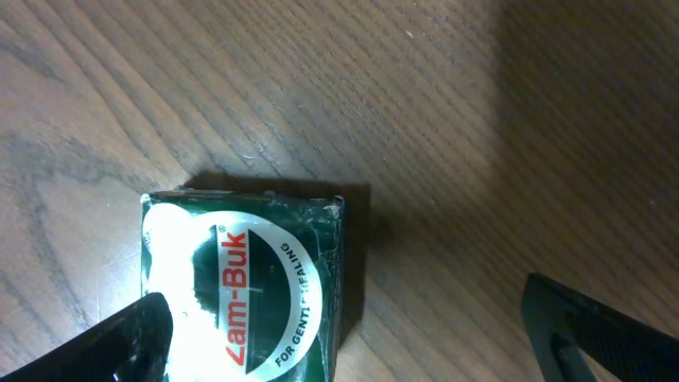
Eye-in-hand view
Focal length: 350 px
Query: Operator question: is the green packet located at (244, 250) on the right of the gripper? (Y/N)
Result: N
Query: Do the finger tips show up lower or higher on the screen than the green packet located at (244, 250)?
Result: The finger tips are lower in the picture.
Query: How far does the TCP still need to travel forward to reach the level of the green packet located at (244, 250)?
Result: 1.4 cm from the fingertips.
